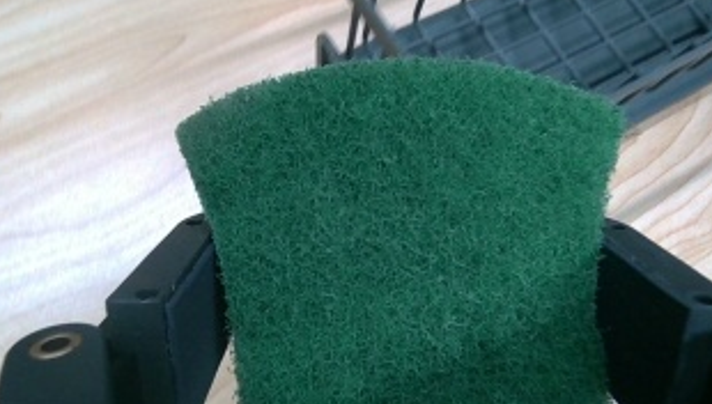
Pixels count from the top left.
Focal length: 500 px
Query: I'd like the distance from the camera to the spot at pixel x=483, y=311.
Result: The camera is 74 mm from the spot at pixel x=483, y=311.
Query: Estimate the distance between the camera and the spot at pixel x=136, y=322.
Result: The camera is 67 mm from the spot at pixel x=136, y=322.
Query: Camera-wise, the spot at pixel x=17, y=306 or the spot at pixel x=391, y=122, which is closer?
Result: I'd say the spot at pixel x=391, y=122.
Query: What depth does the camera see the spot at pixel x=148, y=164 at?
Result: I'd estimate 243 mm.
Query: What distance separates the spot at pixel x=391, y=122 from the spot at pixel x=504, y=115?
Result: 16 mm or so.
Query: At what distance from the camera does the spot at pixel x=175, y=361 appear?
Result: Roughly 70 mm from the viewpoint.
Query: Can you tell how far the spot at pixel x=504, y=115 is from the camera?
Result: About 73 mm from the camera.
